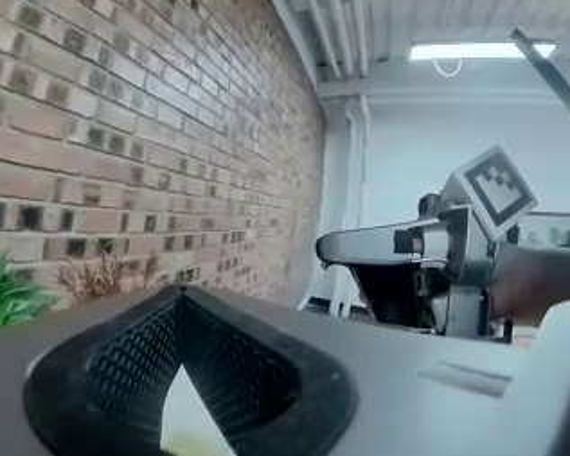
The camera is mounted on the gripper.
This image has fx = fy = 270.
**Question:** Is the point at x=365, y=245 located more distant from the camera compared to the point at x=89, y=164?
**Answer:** no

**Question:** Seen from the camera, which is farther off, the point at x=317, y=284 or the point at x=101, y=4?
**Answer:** the point at x=317, y=284

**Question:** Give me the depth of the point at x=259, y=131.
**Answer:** ~1.29 m

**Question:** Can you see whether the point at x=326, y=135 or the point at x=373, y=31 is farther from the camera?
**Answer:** the point at x=326, y=135

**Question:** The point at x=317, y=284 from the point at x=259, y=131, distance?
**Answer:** ~2.58 m

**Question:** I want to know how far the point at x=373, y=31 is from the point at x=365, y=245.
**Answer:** ~3.08 m

